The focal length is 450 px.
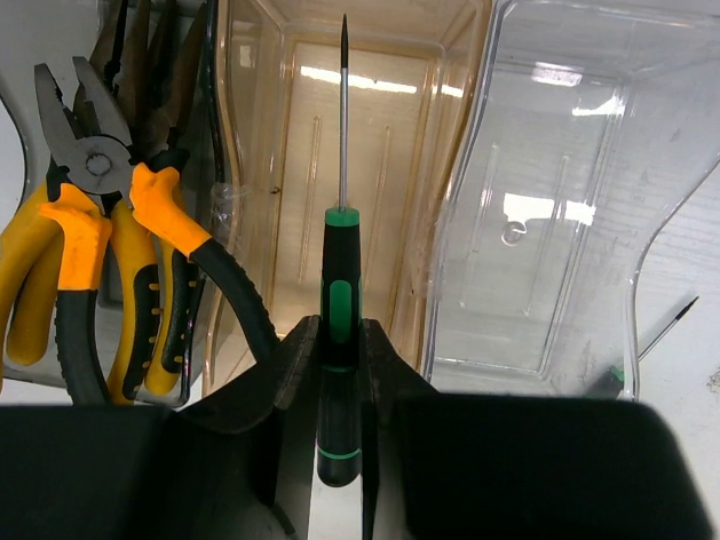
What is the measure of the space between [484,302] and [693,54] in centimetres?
13.5

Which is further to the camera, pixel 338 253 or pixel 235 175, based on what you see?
pixel 235 175

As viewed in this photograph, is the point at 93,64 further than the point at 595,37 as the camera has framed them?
No

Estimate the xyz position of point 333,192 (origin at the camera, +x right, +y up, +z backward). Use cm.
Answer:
(-1.2, 3.6, -20.9)

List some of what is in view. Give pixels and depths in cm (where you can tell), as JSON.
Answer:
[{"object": "clear bin", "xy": [566, 201]}, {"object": "amber bin", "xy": [354, 133]}, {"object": "thin black-and-green screwdriver", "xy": [340, 276], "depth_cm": 13.0}]

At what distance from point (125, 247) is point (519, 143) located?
16.8cm

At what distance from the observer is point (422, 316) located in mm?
168

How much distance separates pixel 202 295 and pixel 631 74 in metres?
0.20

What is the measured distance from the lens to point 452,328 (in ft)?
0.73

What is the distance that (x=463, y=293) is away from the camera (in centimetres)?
21.9

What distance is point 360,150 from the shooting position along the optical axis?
204 millimetres

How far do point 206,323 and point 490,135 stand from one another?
0.14 metres

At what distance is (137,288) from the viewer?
15.9cm

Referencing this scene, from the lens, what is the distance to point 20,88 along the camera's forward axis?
6.29 inches

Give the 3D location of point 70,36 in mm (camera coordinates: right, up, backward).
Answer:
(-120, 97, -183)

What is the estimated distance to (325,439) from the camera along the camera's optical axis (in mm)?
133

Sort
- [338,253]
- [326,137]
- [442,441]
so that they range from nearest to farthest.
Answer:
[442,441] → [338,253] → [326,137]

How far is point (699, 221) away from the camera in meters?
0.20
